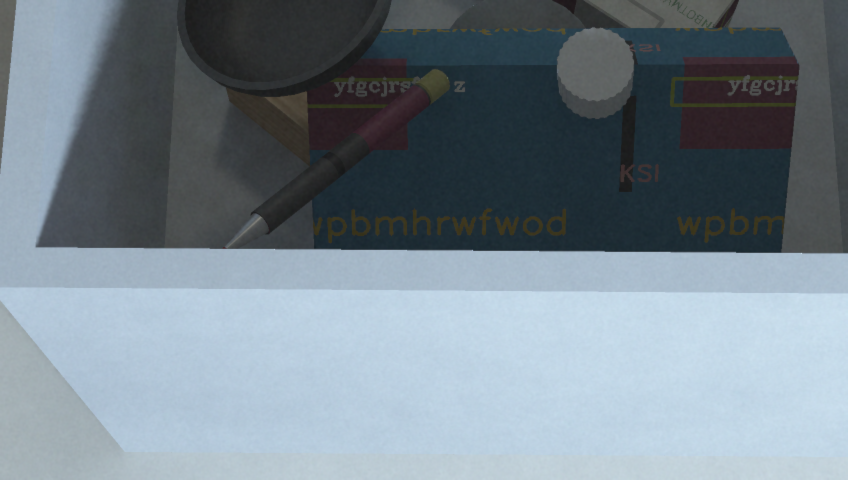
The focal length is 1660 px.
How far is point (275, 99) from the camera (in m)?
0.653
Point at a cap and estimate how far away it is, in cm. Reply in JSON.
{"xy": [595, 73], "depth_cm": 56.2}
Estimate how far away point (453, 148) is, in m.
0.603
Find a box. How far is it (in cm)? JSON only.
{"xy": [555, 161], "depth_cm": 60.4}
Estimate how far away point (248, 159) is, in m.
0.689
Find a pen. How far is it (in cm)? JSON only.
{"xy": [340, 159], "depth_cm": 55.7}
